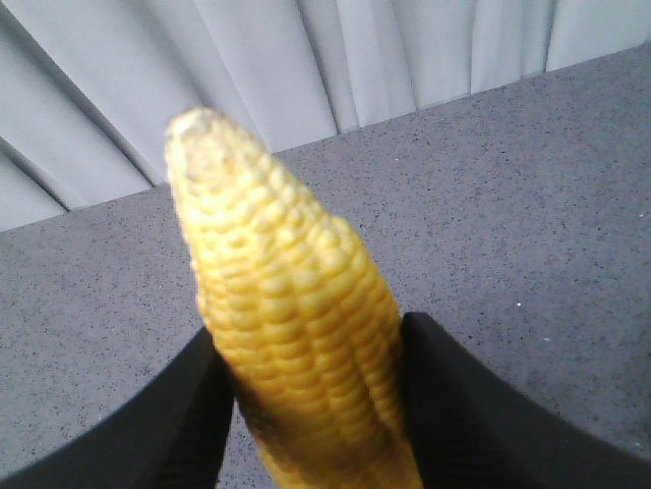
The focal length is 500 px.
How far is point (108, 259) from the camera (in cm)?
60.8
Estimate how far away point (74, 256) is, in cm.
62.6
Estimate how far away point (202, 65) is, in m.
0.526
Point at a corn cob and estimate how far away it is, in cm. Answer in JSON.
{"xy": [297, 305], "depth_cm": 9.3}
